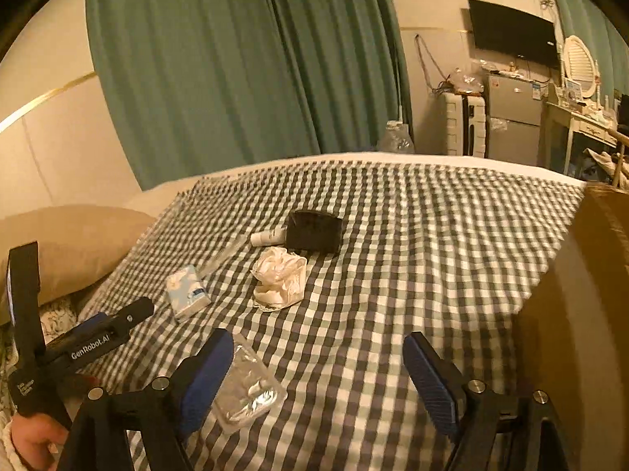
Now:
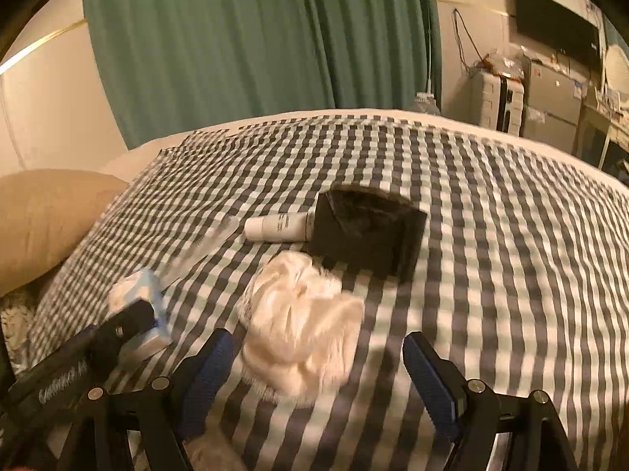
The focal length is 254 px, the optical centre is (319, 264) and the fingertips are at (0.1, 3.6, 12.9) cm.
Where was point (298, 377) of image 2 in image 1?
[279, 295]
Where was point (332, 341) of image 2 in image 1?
[293, 274]
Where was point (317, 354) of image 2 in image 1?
[287, 282]
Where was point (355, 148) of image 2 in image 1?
[315, 186]
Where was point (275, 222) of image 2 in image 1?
[268, 234]
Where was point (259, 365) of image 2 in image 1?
[262, 294]
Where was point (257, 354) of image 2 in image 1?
[260, 290]
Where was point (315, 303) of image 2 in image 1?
[287, 262]
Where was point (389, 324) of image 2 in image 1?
[325, 274]
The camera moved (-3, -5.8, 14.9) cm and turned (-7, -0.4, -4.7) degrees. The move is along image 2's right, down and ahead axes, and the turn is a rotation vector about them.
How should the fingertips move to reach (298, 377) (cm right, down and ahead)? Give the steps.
Match in image 1: (279, 295)
Lens distortion: too large to triangulate
Estimated depth ≈ 11.7 cm
Right of the camera ≈ -1.0 cm
Down from the camera ≈ 5.6 cm
From the fingertips = (right, down, depth) − fingertips = (-1.0, 5.6, 11.7) − (0.1, 3.6, 12.9) = (-1.1, 2.0, -1.2) cm
Would closing now pinch that exact spot? maybe
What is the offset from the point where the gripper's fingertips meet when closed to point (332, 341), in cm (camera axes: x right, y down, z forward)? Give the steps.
Match in image 1: (293, 274)
Lens distortion: small
Corrected for the turn = (293, 274) rotated by (7, 0.4, 4.7) degrees = (295, 241)
Shift in y = 241 − 341 = -100 px
Pixels from centre = 241 − 264 = -23 px
Depth = (focal length × move down − pixels from centre × move ahead) / shift = (254 × (-5.8) − (-23) × 14.9) / (-100) = (-1473.2 − (-342.7)) / (-100) = -1130.5 / (-100) = 11.3 cm
Right of the camera = (x − centre x) × depth / focal length = (332 − 319) × 11.3 / 254 = 0.6 cm
Down from the camera = (y − centre y) × depth / focal length = (341 − 264) × 11.3 / 254 = 3.4 cm
From the fingertips = (right, down, depth) − fingertips = (0.6, 3.4, 11.3) − (0.1, 3.6, 12.9) = (0.5, -0.2, -1.6) cm
Would closing now pinch that exact spot? yes
